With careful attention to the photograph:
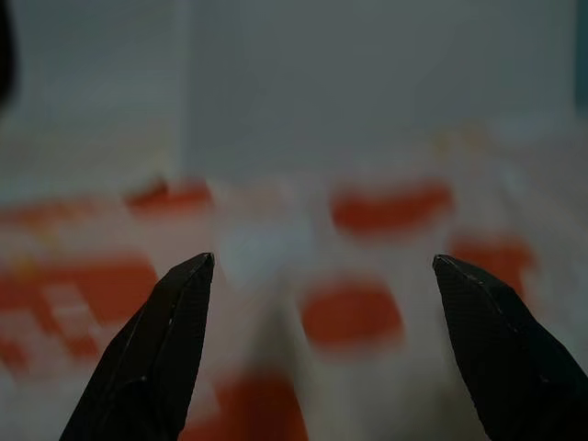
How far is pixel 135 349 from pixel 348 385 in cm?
8.2

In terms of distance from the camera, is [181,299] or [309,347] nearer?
[181,299]

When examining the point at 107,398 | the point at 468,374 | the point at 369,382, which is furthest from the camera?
the point at 369,382

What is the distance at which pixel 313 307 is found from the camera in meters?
0.142

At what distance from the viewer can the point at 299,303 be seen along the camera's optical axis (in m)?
0.143

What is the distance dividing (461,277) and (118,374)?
3.07 inches

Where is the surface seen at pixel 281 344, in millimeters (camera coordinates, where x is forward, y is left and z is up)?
(135, 5, -47)

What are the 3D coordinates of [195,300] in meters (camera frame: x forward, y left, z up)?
(0.091, 0.024, -0.021)

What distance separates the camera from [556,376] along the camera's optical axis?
6.4 cm

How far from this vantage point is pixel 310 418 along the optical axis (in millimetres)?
123

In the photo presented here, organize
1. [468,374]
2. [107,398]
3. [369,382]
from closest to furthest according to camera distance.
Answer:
1. [107,398]
2. [468,374]
3. [369,382]

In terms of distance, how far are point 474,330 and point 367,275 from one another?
62 mm

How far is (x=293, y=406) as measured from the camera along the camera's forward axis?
0.124 metres

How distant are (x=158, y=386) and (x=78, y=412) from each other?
1.3cm

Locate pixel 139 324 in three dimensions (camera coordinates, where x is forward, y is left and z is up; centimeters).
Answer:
(7.5, 3.2, -2.2)

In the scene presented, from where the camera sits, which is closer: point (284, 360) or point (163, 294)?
point (163, 294)

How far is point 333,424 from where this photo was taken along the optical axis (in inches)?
4.78

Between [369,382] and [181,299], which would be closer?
[181,299]

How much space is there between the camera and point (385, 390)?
125 millimetres

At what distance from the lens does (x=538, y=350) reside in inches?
2.70

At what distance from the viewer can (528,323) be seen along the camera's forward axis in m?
0.073

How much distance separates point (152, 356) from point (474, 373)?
0.071m

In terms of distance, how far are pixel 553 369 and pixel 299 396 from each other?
8.2 centimetres
